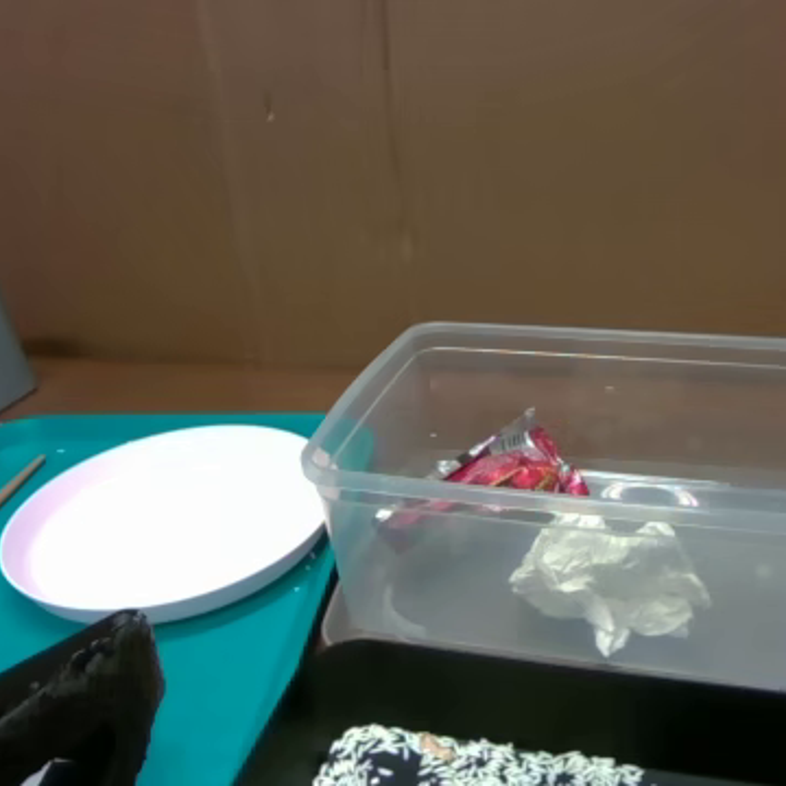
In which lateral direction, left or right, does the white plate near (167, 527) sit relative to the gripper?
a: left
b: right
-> a
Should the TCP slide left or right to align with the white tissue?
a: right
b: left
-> a
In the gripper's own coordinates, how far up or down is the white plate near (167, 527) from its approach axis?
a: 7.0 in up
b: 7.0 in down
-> b
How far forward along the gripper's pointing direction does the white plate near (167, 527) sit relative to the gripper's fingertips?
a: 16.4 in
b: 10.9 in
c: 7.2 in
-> b
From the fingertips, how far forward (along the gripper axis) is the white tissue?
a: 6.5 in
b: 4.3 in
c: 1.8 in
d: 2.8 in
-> a
